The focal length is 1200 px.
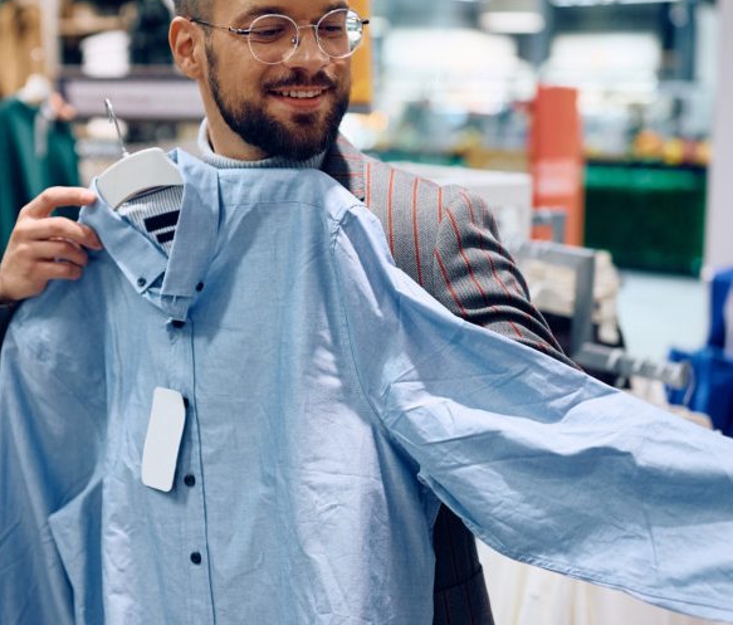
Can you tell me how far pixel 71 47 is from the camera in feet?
20.3

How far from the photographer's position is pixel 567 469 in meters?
1.13

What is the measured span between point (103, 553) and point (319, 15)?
65 centimetres

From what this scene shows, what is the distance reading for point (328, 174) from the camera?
1.28 meters

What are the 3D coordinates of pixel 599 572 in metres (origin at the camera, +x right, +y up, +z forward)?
(0.21, -0.24, 1.12)

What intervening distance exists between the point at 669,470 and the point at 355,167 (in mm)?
456

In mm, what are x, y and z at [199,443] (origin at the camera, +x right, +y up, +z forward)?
(-179, -140, 1279)

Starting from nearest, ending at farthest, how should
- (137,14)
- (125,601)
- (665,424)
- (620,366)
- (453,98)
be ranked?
(665,424) < (125,601) < (620,366) < (137,14) < (453,98)

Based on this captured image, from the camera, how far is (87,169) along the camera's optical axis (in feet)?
10.3

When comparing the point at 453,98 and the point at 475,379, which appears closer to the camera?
the point at 475,379

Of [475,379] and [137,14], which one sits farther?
[137,14]

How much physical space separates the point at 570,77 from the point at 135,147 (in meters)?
7.44

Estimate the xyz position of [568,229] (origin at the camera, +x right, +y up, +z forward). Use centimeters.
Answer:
(50, 21, 303)

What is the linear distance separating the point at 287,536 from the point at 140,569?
0.20 metres

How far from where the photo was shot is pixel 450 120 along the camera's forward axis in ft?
25.0

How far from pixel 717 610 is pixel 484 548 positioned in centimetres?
101

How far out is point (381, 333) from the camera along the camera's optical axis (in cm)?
121

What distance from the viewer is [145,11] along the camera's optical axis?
16.5 ft

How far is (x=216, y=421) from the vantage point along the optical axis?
127 centimetres

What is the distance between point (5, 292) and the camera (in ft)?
4.62

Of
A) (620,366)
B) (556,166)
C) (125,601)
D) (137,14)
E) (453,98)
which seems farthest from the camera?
(453,98)

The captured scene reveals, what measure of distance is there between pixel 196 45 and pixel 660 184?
25.5 ft

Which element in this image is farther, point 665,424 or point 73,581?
point 73,581
